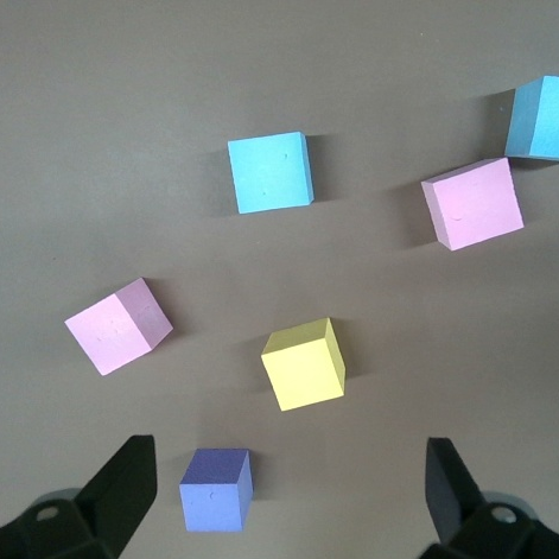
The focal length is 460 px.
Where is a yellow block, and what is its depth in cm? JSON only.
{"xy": [305, 362], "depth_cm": 42.1}
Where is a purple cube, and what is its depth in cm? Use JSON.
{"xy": [215, 490], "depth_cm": 46.7}
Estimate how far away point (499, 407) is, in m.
0.490
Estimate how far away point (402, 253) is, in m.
0.451
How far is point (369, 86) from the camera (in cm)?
41.3
